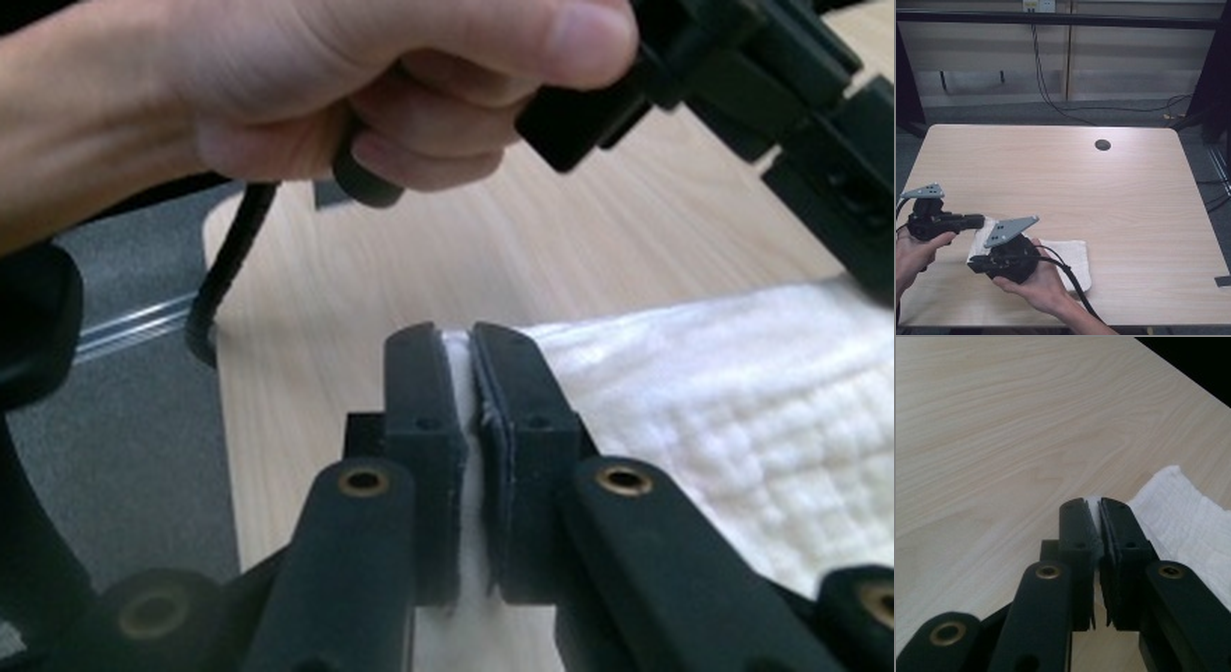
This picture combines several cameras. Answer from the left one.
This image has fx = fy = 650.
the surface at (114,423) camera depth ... 108.7cm
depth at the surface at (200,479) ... 99.7cm
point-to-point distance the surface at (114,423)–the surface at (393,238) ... 97.0cm
